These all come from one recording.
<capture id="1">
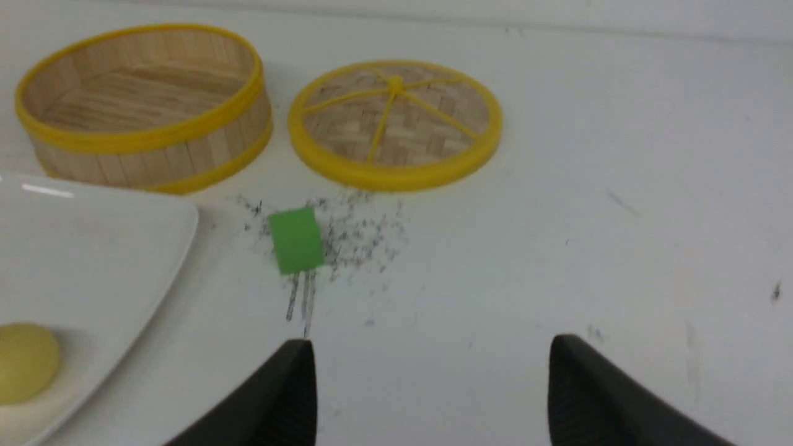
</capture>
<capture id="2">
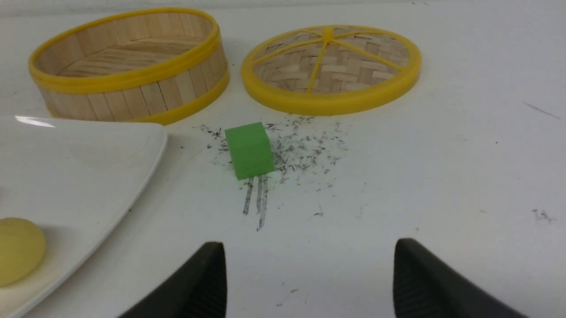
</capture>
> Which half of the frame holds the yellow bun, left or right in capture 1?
Left.
